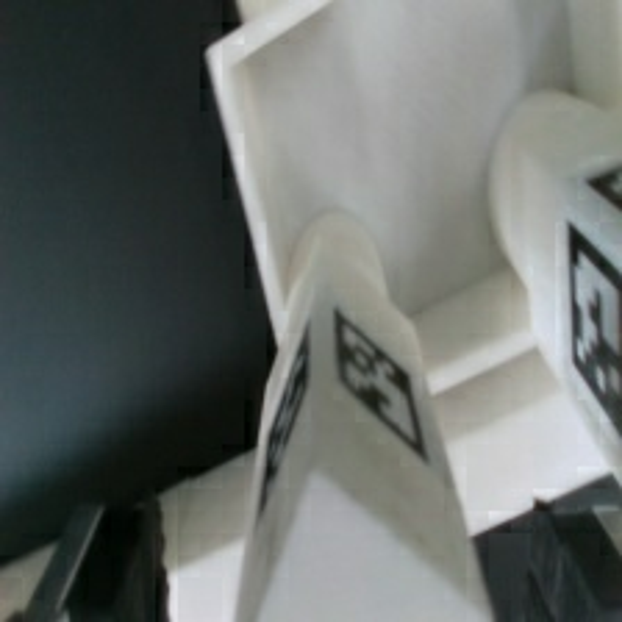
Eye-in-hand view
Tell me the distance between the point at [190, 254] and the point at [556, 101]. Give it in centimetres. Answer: Approximately 11.8 centimetres.
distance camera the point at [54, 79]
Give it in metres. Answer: Approximately 0.139 metres.
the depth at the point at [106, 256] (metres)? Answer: Approximately 0.151 metres.
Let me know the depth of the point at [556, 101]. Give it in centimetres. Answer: Approximately 12.8 centimetres.
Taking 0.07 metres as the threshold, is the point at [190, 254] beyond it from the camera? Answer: Yes.
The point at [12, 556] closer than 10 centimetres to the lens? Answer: No.
